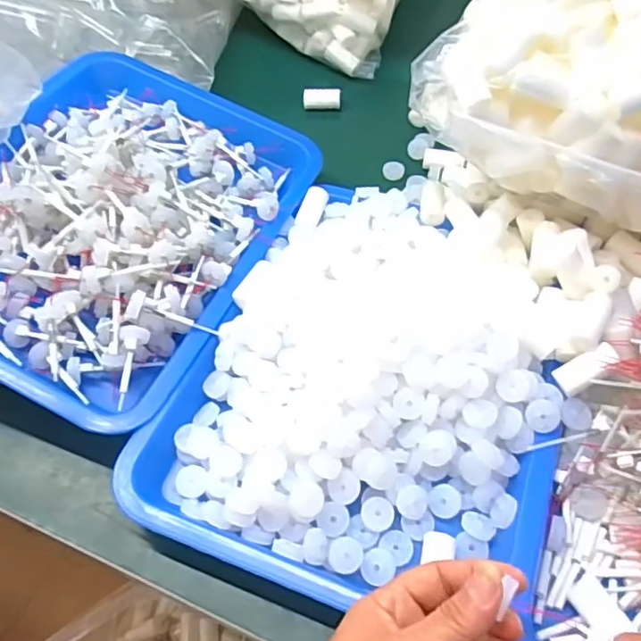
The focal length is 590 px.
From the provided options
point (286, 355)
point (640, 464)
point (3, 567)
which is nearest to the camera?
point (640, 464)

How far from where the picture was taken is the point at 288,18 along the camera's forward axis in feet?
2.268

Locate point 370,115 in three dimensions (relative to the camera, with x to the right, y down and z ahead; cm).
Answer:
(5.7, -23.1, 67.0)

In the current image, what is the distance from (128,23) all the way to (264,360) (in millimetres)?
450

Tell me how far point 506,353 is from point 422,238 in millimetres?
132

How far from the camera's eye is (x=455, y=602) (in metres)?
0.270

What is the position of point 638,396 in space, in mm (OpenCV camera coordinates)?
(216, 52, 404)

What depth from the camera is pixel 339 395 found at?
15.46 inches

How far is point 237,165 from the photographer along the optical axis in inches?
21.50

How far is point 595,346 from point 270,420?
0.217m

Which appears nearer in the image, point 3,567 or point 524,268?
point 524,268

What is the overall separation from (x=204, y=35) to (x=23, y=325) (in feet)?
1.586

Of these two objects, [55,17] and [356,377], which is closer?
[356,377]

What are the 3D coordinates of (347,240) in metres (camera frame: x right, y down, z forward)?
(0.023, -0.066, 0.492)

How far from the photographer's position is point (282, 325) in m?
0.434

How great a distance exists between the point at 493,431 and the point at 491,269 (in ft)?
0.429

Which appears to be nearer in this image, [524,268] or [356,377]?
[356,377]

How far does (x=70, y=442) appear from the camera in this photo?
49.3 cm

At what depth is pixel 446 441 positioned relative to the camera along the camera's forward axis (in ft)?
1.260

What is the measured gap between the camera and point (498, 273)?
44.7cm

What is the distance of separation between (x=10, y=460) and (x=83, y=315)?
116 millimetres

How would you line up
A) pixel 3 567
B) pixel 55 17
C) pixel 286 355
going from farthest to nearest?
pixel 3 567 → pixel 55 17 → pixel 286 355

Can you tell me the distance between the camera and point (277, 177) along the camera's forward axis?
561 millimetres
